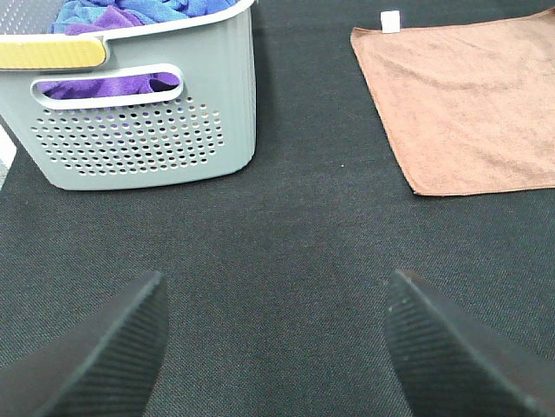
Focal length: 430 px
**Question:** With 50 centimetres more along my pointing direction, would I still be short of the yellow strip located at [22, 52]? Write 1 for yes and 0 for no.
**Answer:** 0

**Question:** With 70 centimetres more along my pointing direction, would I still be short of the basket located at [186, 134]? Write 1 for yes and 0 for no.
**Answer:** 0

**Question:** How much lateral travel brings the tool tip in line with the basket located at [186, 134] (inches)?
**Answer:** left 3.2

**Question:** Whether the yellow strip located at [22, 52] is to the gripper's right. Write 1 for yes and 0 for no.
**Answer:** 0

